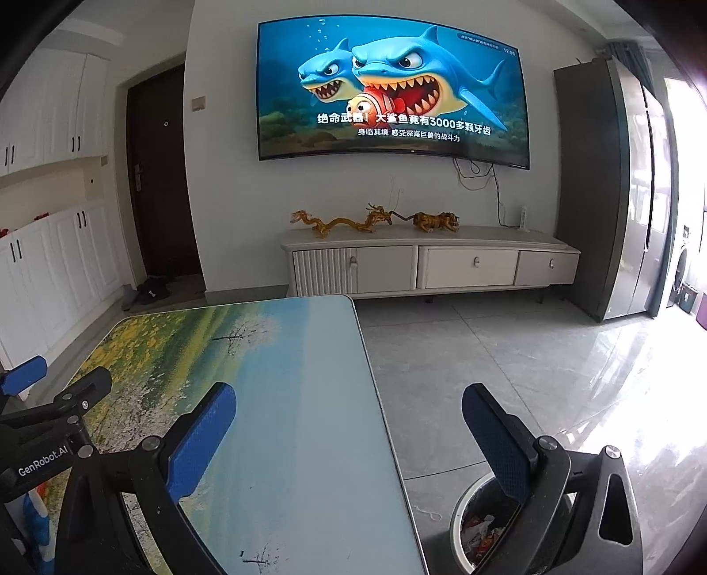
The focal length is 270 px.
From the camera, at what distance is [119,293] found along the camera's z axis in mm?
1779

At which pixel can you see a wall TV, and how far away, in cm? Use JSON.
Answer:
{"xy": [393, 93], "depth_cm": 103.7}

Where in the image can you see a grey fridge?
(592, 190)

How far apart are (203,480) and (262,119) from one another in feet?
4.67

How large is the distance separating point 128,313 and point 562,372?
2.66 meters

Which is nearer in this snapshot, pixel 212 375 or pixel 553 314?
pixel 212 375

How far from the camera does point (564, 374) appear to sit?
2.882ft

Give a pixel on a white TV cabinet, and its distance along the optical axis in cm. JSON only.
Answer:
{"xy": [433, 266], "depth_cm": 127.5}

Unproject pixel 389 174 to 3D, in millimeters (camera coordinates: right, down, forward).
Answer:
(216, -701, 1299)

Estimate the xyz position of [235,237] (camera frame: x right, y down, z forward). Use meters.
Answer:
(-0.640, -0.401, 1.415)

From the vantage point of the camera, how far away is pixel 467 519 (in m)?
0.39

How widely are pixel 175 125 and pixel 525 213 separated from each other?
2.68 m

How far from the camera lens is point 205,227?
1378 millimetres

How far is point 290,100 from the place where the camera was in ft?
3.37

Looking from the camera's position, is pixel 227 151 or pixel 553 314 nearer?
pixel 227 151

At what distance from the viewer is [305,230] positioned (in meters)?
1.38

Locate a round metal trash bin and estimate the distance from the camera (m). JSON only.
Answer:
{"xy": [460, 522], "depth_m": 0.294}

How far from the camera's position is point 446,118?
1.10 meters

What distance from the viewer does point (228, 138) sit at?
114.8cm

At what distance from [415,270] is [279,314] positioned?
92.3 cm
